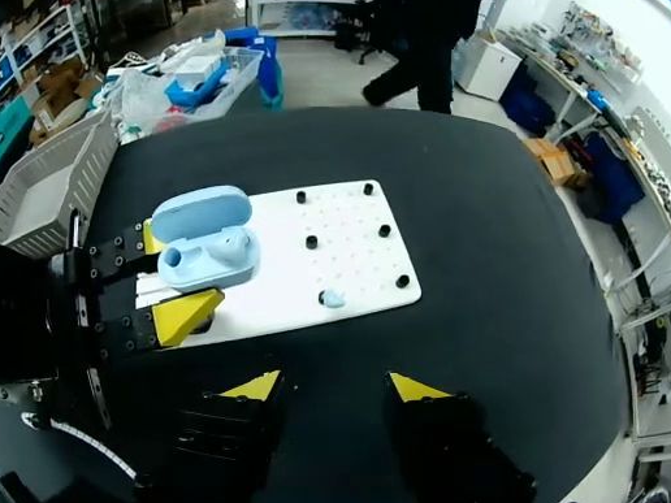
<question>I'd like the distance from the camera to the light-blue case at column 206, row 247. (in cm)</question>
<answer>Roughly 11.2 centimetres</answer>
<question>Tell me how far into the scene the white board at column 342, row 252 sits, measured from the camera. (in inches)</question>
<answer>Roughly 11.2 inches</answer>
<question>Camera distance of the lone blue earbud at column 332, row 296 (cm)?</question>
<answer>Roughly 23.0 centimetres</answer>
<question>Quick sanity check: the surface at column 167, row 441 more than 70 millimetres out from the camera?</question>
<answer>Yes</answer>
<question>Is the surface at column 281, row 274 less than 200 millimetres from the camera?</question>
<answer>No</answer>
